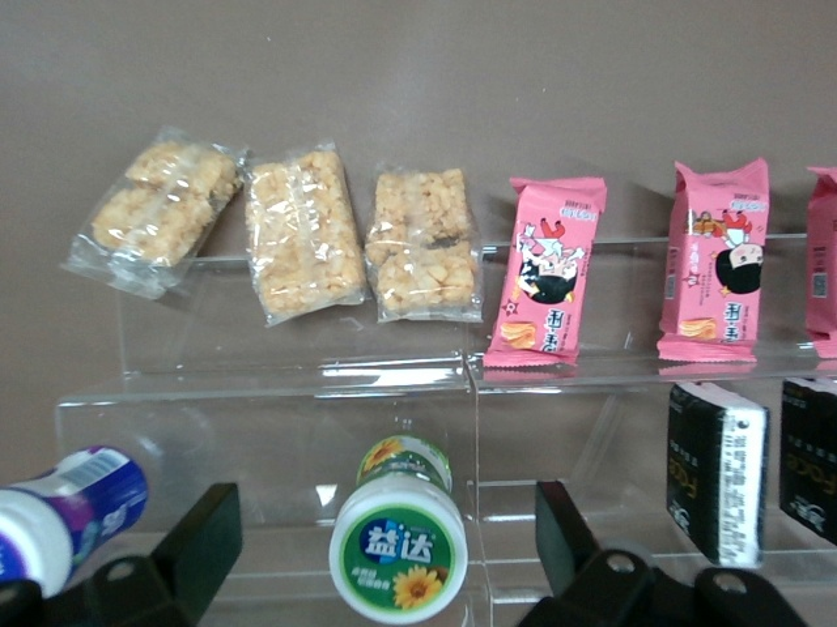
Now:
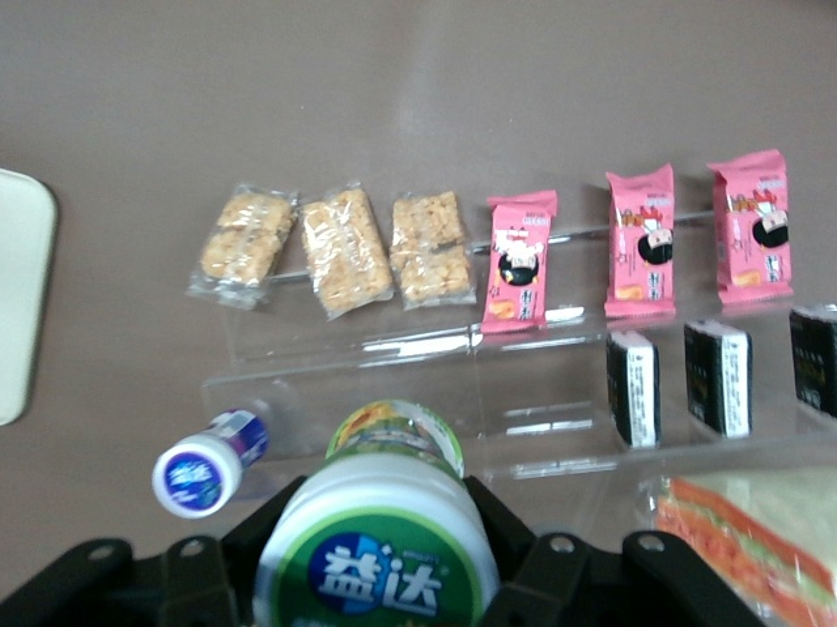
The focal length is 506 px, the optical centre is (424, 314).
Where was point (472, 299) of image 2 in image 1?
[476, 317]
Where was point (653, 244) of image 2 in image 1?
[736, 264]
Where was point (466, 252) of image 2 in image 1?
[471, 252]
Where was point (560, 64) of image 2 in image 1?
[614, 26]
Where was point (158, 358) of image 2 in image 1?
[20, 359]
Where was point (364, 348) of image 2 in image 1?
[313, 372]
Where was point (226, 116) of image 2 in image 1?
[163, 38]
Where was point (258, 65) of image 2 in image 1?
out of view
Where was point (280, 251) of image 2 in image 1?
[212, 225]
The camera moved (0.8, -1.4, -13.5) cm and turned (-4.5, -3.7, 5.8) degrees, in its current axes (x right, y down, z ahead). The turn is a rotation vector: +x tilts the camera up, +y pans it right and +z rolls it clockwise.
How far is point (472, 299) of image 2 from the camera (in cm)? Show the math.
Match in image 1: (476, 317)
Lens distortion: small
With the camera's turn undone = (476, 317) rotated by (4.5, 3.7, -5.8) degrees = (507, 270)
Shift in x = 507 − 472 = 35 px
Pixels from centre = 507 − 424 = 83 px
Depth = (focal length × move right − pixels from centre × move ahead) / shift = (506 × 0.8 − 83 × (-13.5)) / 35 = (404.8 − (-1120.5)) / 35 = 1525.3 / 35 = 43.6 cm
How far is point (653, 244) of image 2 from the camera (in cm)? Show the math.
Match in image 1: (736, 264)
Lens distortion: small
With the camera's turn undone = (736, 264) rotated by (4.5, 3.7, -5.8) degrees = (779, 185)
Shift in x = 779 − 653 = 126 px
Pixels from centre = 779 − 424 = 355 px
Depth = (focal length × move right − pixels from centre × move ahead) / shift = (506 × 0.8 − 355 × (-13.5)) / 126 = (404.8 − (-4792.5)) / 126 = 5197.3 / 126 = 41.2 cm
